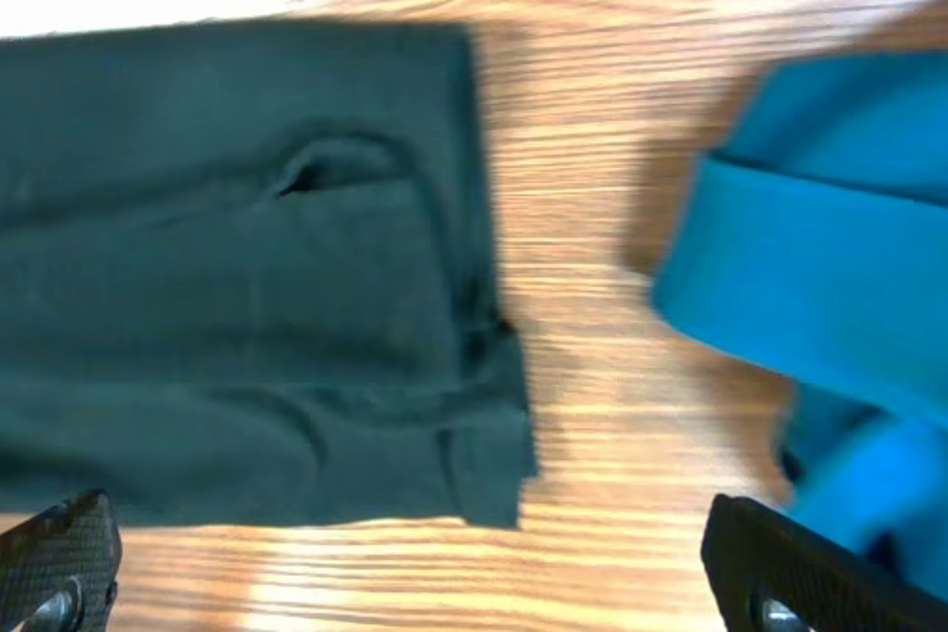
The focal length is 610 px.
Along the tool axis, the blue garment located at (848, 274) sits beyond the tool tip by 6.2 centimeters.
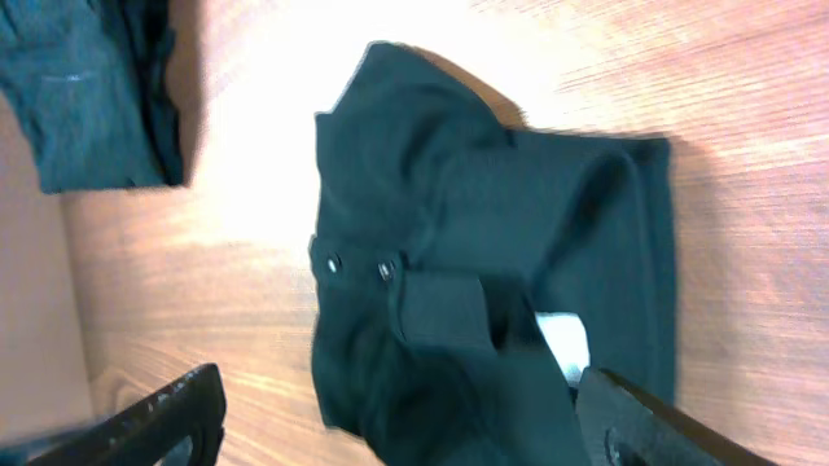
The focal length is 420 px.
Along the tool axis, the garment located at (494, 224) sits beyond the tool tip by 11.3 centimeters.
